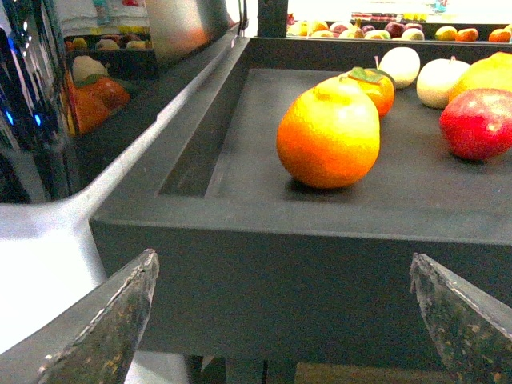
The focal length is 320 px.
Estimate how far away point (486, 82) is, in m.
0.384
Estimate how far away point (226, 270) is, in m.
0.167
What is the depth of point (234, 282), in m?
0.170
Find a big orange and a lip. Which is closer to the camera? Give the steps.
Big orange: pixel (328, 136), depth ≈ 24.3 cm
Lip: pixel (304, 219), depth ≈ 16.2 cm
Comparison: 16.2 < 24.3
Answer: lip
